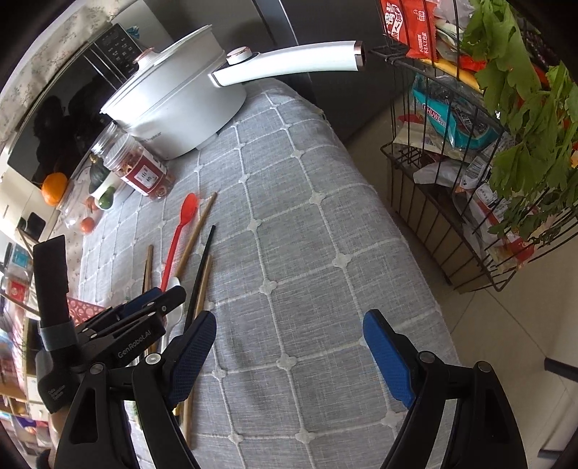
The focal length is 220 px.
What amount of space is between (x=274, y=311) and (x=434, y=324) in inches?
5.36

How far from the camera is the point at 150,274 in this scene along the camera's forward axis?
0.853 feet

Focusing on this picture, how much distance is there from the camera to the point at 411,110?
270mm

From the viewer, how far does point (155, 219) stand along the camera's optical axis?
0.298m

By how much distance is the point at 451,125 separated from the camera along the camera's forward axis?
154 millimetres

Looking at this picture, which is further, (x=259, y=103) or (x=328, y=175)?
(x=259, y=103)

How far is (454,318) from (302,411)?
0.403 metres

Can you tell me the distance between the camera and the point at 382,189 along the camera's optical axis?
522 mm

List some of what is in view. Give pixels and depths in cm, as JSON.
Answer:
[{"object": "white pot", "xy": [173, 108], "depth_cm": 23.1}]

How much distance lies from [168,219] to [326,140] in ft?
0.795

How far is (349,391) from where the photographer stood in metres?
0.144

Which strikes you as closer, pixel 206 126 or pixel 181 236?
pixel 181 236

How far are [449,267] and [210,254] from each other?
15.76 inches

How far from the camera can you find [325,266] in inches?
7.49

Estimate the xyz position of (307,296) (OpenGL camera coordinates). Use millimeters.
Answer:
(14, -36, -187)

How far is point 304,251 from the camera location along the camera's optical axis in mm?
202

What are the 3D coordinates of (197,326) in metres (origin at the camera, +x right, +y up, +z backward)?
(-0.044, -0.034, -0.094)

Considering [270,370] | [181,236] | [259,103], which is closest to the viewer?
[270,370]
